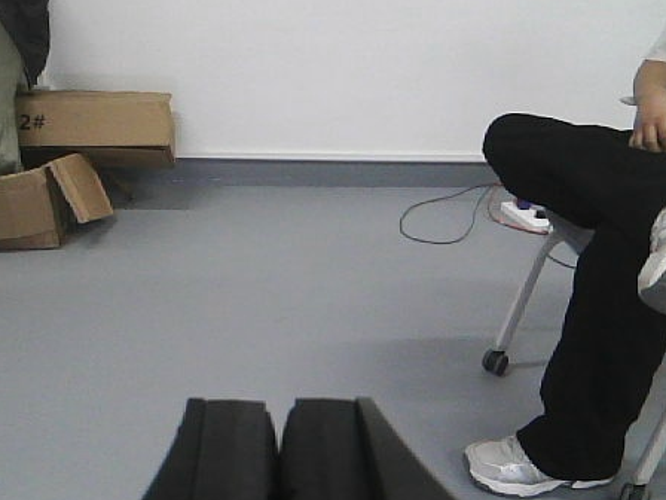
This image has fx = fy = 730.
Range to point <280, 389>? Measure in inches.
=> 63.9 in
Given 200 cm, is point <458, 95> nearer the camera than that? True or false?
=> false
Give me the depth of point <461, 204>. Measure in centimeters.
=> 265.8 cm
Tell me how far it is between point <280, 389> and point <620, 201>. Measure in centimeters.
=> 81.6 cm
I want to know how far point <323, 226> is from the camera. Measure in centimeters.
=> 242.7 cm
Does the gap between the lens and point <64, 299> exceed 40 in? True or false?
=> true
